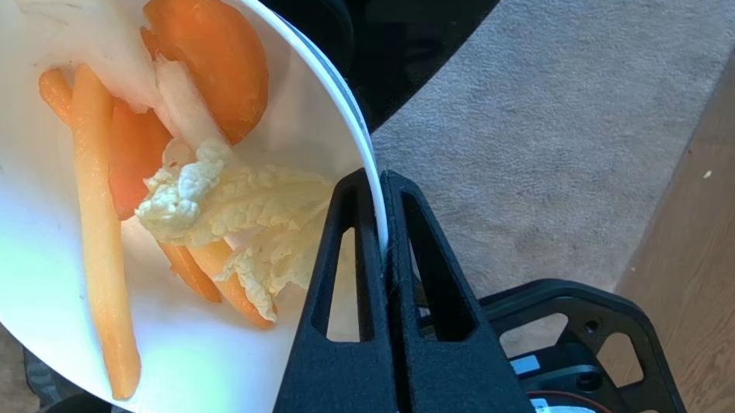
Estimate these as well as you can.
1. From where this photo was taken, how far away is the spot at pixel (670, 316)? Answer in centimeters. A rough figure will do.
Around 88 centimeters.
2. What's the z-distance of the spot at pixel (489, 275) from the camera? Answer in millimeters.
Around 831 millimeters.
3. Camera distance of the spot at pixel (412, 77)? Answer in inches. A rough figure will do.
Around 10 inches.
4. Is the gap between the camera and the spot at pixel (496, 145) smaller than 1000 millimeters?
Yes.
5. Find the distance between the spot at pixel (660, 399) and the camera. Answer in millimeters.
Around 280 millimeters.
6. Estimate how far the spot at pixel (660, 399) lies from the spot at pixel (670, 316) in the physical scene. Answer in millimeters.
Around 702 millimeters.
